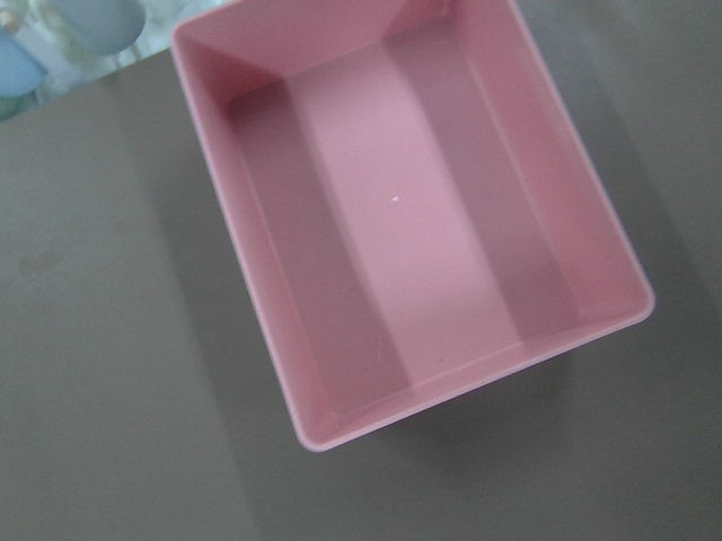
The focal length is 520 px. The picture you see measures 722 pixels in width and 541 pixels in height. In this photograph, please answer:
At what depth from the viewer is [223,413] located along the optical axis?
1.528 feet

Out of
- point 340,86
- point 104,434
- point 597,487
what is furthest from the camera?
point 340,86

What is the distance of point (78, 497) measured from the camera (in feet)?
1.509

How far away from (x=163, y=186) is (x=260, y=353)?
192 mm

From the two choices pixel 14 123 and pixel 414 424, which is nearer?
pixel 414 424

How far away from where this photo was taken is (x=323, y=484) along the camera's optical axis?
44.8 centimetres

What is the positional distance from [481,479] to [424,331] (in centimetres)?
13.2

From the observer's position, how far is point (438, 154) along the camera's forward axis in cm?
50.1

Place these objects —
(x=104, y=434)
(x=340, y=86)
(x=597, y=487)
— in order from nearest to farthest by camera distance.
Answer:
(x=597, y=487), (x=104, y=434), (x=340, y=86)

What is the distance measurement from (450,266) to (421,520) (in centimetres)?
21.9

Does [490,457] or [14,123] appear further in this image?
[14,123]

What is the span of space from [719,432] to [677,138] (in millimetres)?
263

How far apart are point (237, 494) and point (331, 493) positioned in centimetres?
8.1

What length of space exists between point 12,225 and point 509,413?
0.505m

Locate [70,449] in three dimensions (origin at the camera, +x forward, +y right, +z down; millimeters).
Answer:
(469, -261, 158)

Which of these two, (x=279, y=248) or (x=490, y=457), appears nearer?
(x=490, y=457)

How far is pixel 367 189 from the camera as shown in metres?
0.498

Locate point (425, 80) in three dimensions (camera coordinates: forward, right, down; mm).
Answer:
(515, 63, -190)

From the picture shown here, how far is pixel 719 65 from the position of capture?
0.494m

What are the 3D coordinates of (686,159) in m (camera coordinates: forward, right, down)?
(0.478, 0.297, -0.104)

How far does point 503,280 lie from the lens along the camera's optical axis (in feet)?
1.561

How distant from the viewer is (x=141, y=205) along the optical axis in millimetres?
512

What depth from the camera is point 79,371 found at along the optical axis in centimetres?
48.2
